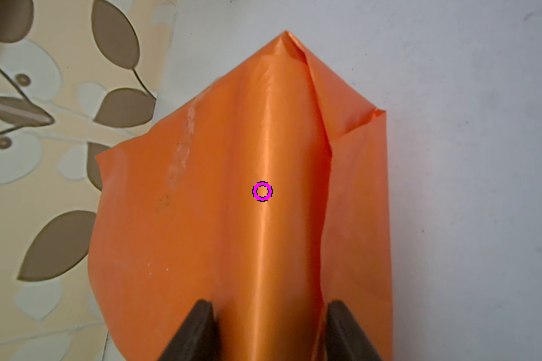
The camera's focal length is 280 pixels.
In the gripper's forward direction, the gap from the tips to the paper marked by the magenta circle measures 1.6 cm.
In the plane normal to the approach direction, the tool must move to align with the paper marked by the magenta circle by 0.2 cm left and 3.8 cm up.
